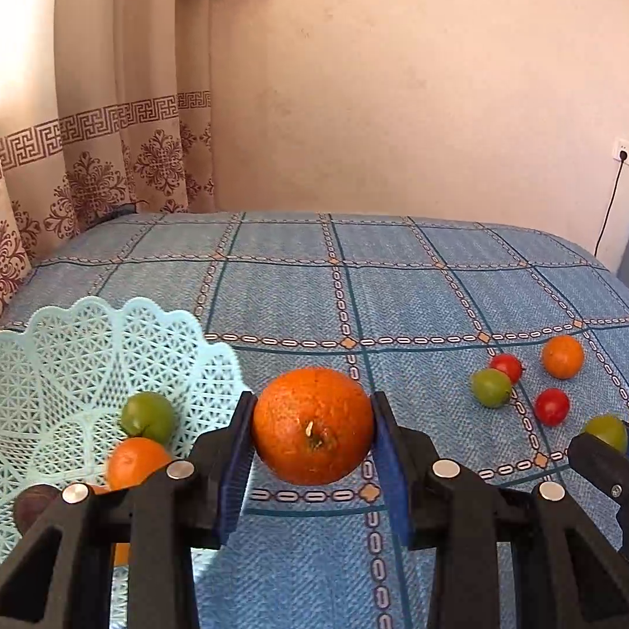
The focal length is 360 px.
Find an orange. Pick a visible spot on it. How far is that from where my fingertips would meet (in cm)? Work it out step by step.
Where the fingertips would meet: at (309, 406), depth ≈ 13.1 cm
Orange: at (312, 418), depth ≈ 9.6 cm
Forward = object depth - fingertip depth = 9.6 - 13.1 = -3.5 cm
Right of the fingertips ≈ 0.1 cm
Down from the fingertips ≈ -0.6 cm
Total distance = √(forward² + right² + down²) = √((-3.5)² + 0.1² + (-0.6)²) = 3.6 cm
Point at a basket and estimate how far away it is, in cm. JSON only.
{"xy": [34, 410], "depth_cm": 19.0}
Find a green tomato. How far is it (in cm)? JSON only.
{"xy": [147, 413], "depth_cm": 18.3}
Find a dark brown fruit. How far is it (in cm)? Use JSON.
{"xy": [34, 500], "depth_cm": 12.5}
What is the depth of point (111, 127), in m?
0.465
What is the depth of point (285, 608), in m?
0.130
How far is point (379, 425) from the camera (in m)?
0.101
